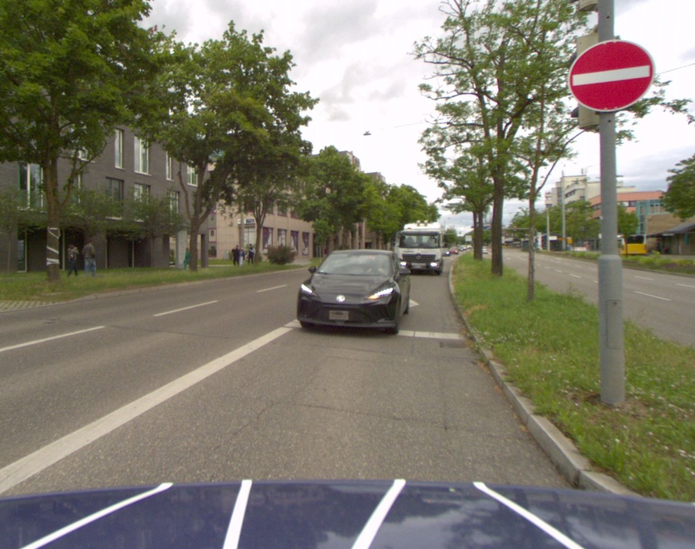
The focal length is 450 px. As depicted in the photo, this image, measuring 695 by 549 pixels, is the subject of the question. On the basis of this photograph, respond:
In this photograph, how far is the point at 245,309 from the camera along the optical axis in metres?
11.5

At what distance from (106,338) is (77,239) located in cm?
2273

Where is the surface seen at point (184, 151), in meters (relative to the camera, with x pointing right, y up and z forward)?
(-6.83, 5.14, 17.70)

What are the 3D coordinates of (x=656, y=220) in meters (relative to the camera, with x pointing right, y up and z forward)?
(48.61, 9.07, 86.95)

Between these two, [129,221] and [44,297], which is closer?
[44,297]

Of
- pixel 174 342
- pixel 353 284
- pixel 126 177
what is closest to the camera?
pixel 174 342

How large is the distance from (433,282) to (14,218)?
19819 millimetres

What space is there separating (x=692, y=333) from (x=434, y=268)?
632 inches

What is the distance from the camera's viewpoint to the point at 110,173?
26.5 meters

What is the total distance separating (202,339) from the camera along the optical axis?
7.85 metres

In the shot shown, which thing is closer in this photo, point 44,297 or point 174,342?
point 174,342

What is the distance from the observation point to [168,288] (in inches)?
581

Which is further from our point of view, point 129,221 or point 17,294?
point 129,221

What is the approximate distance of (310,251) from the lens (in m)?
61.7

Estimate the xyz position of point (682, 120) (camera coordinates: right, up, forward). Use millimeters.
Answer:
(6258, 3021, 10349)

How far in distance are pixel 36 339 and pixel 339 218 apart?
4649 centimetres

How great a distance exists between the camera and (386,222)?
68093 mm

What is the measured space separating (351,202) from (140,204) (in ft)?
77.8

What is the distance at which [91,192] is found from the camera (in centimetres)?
2507

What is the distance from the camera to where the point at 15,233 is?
17.1m

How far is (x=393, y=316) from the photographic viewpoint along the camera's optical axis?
8629 mm

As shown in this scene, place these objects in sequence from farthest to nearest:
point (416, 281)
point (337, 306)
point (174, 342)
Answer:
point (416, 281), point (337, 306), point (174, 342)

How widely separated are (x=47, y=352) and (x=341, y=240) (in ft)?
192
